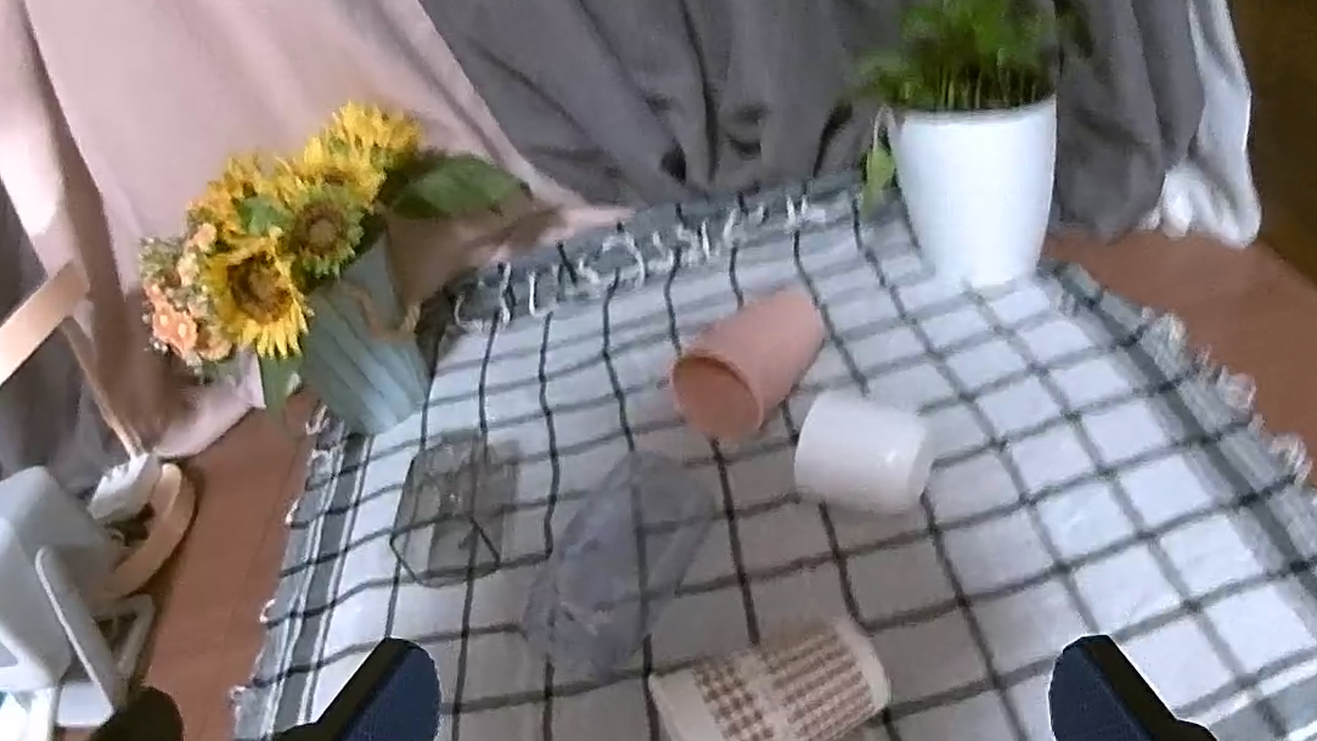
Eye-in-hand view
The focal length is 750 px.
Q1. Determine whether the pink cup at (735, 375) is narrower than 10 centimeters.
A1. yes

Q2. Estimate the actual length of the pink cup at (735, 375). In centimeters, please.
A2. approx. 12.8 centimeters

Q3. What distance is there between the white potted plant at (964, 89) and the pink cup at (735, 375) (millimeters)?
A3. approx. 284 millimeters

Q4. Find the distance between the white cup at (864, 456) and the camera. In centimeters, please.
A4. approx. 40.4 centimeters

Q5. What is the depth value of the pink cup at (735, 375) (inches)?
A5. approx. 20.5 inches

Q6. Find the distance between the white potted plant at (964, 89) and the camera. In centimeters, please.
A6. approx. 51.5 centimeters

